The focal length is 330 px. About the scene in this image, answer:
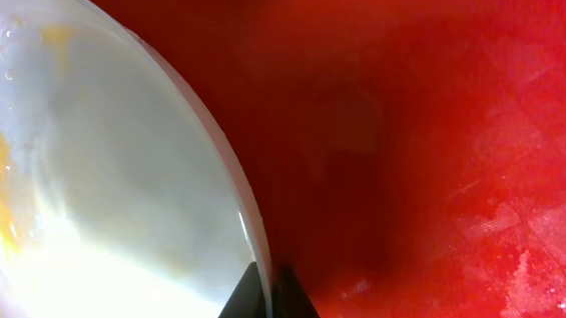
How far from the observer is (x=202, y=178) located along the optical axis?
10.2 cm

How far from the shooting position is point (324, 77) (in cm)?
8.5

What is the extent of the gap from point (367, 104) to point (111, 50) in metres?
0.082

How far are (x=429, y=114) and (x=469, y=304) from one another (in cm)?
5.0

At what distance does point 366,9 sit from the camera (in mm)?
77

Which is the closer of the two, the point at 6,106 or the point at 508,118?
the point at 508,118

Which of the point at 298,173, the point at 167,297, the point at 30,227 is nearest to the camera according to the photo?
the point at 298,173

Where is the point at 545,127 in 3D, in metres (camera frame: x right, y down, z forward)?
(0.056, -0.007, 0.071)

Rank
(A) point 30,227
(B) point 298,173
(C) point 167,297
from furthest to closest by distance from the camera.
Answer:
1. (A) point 30,227
2. (C) point 167,297
3. (B) point 298,173

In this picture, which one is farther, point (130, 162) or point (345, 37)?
point (130, 162)

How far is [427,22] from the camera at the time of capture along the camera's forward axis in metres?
0.074

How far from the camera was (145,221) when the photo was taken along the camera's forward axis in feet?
0.376

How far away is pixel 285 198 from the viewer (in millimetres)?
96

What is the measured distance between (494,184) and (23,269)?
193 millimetres

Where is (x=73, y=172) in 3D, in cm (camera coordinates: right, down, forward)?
(-8.2, 0.5, 12.4)

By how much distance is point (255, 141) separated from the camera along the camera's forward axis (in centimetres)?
9.5

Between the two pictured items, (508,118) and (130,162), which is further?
(130,162)

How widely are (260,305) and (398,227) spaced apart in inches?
1.61

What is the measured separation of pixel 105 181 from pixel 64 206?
0.029 meters

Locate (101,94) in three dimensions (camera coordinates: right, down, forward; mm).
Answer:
(-63, -22, 109)

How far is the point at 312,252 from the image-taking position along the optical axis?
97 mm

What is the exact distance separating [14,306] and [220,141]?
5.65 inches

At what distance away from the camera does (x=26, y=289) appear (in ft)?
0.484
